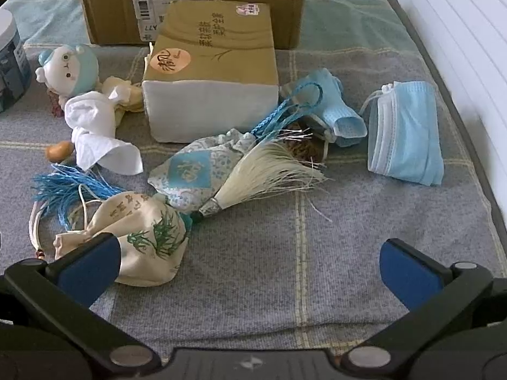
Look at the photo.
**Question:** Camera's view: is leftward or rightward the way to push the white sock at 98,127 so it ends up touching the tissue pack?
**Answer:** rightward

**Question:** Reading the image line by line, starting at the top like a page of text, which of the beige drawstring pouch or the white sock at 98,127 comes earlier?
**Answer:** the white sock

**Question:** If y grows downward from the top of the photo, does the white sock at 98,127 have a bigger y than the beige drawstring pouch?
**Answer:** no

**Question:** After rotating this photo by 180 degrees, is the beige drawstring pouch to the left or right of the cream tassel?
**Answer:** right

**Question:** Which way would a fan aimed from the white sock at 98,127 at the tissue pack push the air, right or left as seen by the camera?
**Answer:** right

